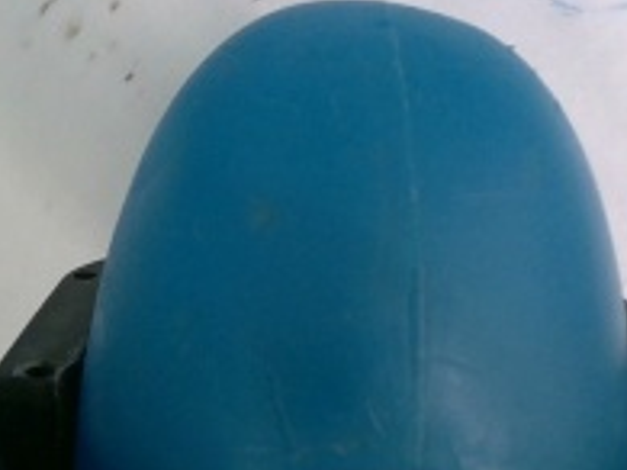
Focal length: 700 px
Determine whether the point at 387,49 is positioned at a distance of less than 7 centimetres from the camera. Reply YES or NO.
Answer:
NO
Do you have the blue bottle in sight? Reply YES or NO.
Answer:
YES
